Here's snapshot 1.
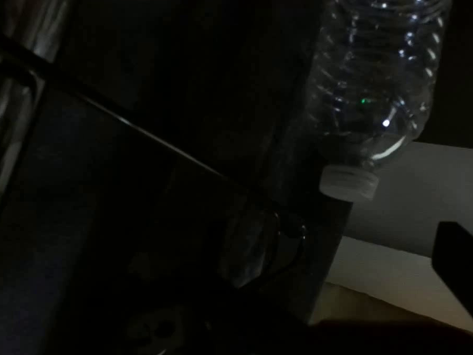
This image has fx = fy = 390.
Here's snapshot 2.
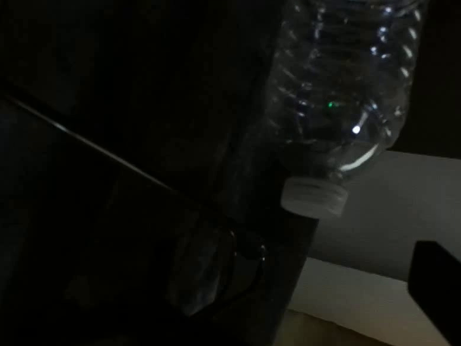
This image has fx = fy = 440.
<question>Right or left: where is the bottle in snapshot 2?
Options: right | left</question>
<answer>right</answer>
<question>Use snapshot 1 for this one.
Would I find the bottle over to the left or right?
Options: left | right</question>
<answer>right</answer>
